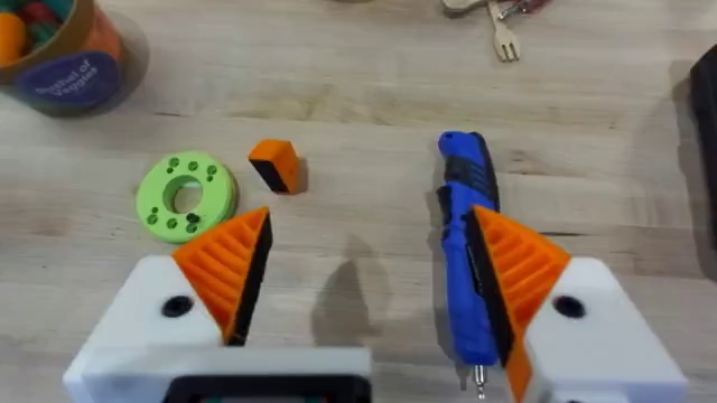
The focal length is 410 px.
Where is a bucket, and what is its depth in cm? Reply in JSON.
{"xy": [65, 78], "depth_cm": 37.6}
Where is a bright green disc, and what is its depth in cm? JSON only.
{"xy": [187, 167], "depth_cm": 38.9}
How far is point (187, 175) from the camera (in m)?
0.387
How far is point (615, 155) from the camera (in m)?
0.405
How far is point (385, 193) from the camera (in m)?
0.398
